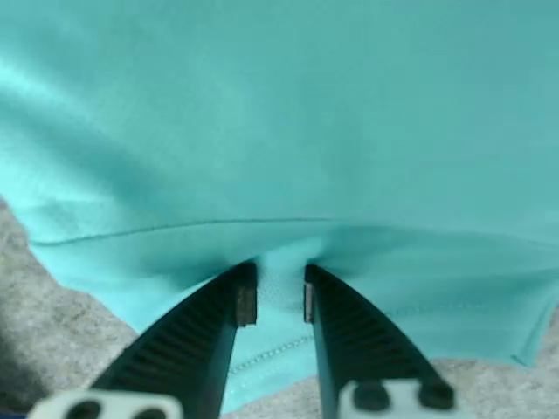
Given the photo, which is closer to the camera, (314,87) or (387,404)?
(387,404)

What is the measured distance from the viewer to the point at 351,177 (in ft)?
0.397

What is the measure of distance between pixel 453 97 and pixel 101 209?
108 mm

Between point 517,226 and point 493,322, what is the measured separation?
0.132ft

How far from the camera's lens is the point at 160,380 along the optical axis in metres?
0.084

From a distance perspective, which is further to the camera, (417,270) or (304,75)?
(417,270)

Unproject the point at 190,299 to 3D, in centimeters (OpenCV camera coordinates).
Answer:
(-2.4, 2.4, 10.8)

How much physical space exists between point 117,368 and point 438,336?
0.108 metres

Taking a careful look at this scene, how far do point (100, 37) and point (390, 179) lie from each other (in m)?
0.090

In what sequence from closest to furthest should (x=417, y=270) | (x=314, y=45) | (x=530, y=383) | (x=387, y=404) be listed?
(x=387, y=404) < (x=314, y=45) < (x=417, y=270) < (x=530, y=383)

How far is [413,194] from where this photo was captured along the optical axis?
0.122 meters

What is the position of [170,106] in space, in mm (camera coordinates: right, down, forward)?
(-30, -30, 112)

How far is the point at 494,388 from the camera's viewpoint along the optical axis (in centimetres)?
16.4

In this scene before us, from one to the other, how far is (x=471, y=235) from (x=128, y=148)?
0.108m

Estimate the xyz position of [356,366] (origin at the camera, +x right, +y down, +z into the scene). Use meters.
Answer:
(0.017, 0.034, 0.087)

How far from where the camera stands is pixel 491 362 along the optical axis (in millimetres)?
150

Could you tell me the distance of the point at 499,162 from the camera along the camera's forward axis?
0.117 m

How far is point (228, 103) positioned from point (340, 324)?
6.8 centimetres

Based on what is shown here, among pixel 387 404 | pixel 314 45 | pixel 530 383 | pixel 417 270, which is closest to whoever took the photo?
pixel 387 404

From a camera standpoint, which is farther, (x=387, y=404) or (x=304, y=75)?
(x=304, y=75)

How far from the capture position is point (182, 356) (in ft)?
0.296

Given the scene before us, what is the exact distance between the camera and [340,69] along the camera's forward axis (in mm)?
111

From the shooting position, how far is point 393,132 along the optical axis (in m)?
0.116
